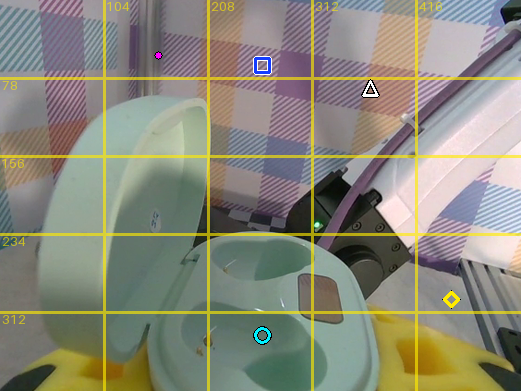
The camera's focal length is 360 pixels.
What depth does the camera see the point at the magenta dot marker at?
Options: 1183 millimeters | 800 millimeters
800 millimeters
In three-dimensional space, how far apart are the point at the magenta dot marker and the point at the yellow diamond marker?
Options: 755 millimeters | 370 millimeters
755 millimeters
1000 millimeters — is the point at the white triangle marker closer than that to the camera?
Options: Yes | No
Yes
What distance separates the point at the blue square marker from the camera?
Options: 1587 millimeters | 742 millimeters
742 millimeters
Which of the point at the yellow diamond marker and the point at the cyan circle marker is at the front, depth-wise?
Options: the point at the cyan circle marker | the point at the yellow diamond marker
the point at the cyan circle marker
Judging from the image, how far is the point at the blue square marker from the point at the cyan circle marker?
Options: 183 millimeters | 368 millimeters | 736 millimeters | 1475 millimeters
736 millimeters
